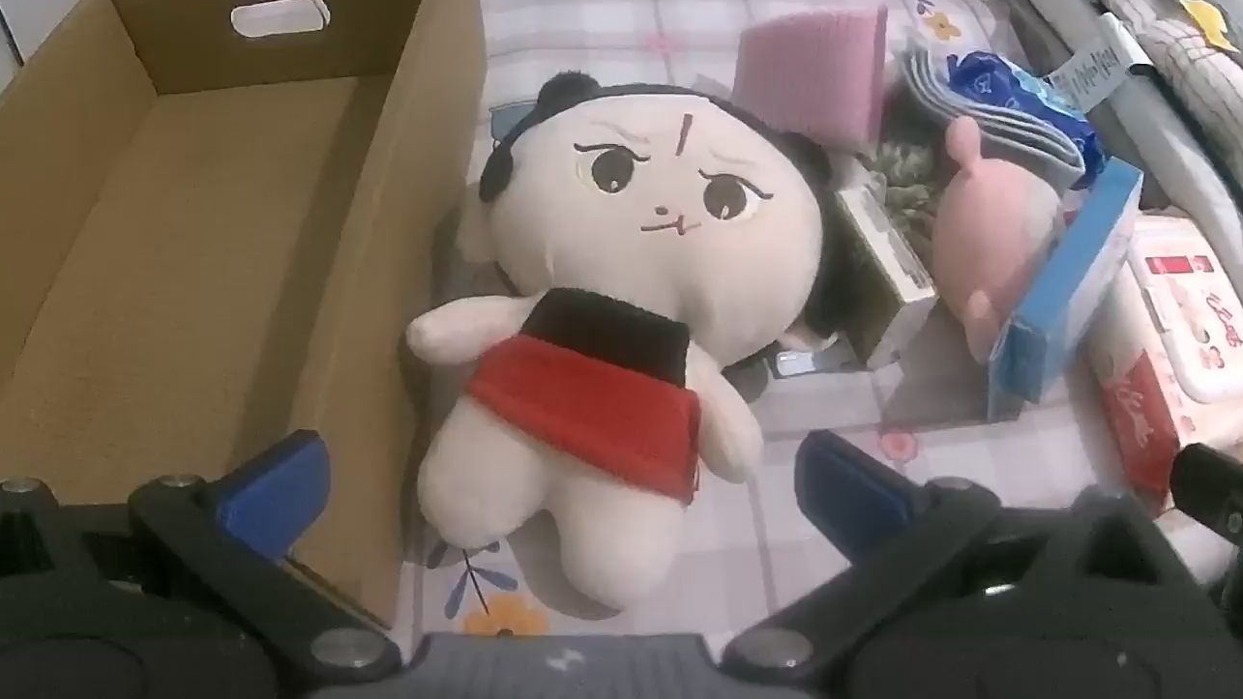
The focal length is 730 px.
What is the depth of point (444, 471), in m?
0.28
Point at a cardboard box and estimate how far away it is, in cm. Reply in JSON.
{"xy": [171, 257], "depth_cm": 40.9}
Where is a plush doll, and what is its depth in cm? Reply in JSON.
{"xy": [655, 231], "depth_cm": 27.5}
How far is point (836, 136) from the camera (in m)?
0.38
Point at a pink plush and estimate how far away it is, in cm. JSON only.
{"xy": [993, 226], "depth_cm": 31.7}
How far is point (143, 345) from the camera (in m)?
0.37
